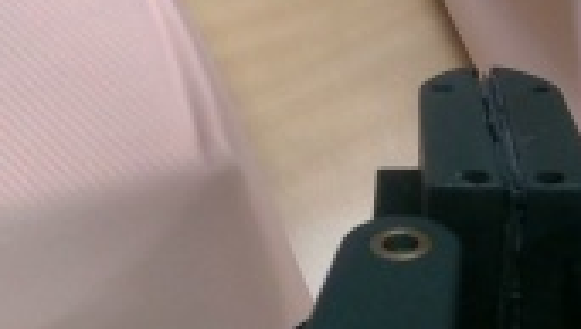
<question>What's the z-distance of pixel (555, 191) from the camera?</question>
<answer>I'd say 0.079 m.</answer>
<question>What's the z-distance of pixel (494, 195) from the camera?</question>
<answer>I'd say 0.080 m.</answer>
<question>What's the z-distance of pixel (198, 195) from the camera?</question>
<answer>I'd say 0.191 m.</answer>
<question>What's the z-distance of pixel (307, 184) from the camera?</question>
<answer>I'd say 0.204 m.</answer>
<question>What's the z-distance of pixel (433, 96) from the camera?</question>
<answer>I'd say 0.107 m.</answer>
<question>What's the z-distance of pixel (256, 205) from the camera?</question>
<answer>I'd say 0.194 m.</answer>
